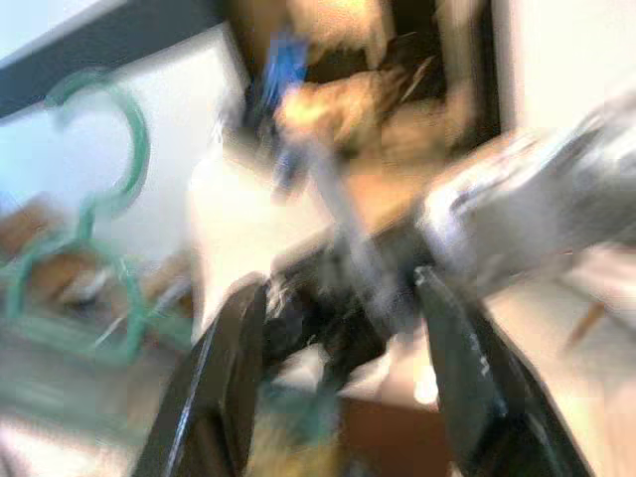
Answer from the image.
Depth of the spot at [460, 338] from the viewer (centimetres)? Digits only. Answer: 8.1
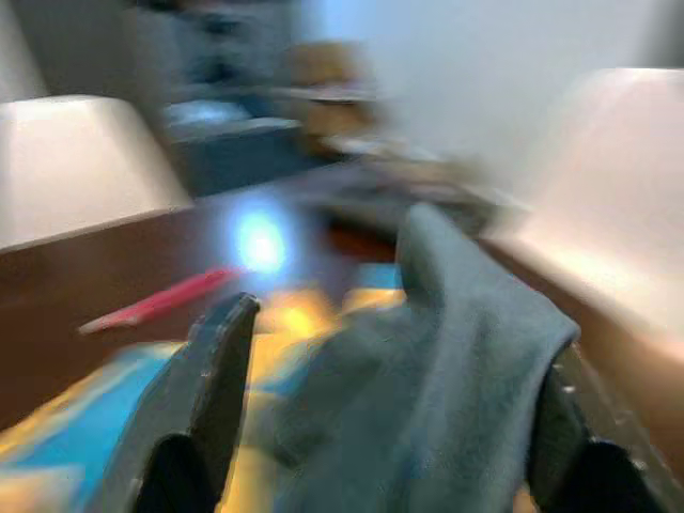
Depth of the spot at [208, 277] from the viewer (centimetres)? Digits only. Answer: 44.6
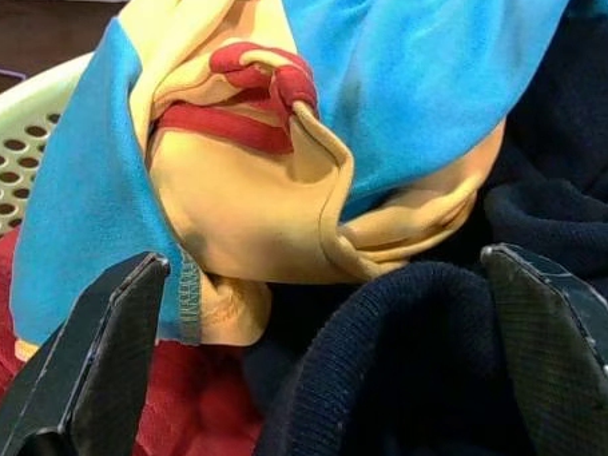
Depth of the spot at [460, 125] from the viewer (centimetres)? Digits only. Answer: 16.2
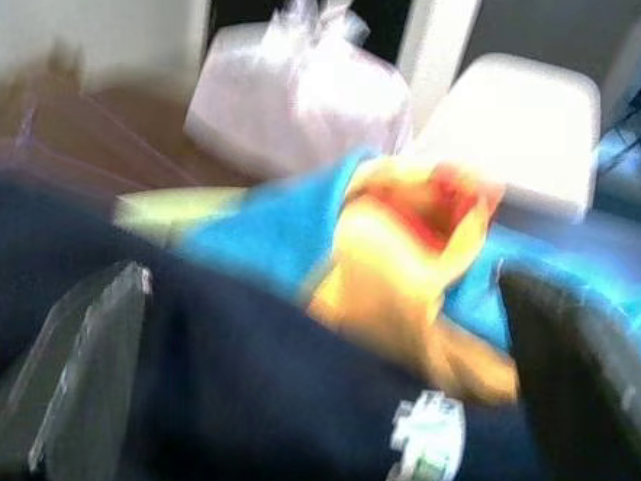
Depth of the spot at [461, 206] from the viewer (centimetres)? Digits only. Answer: 22.8
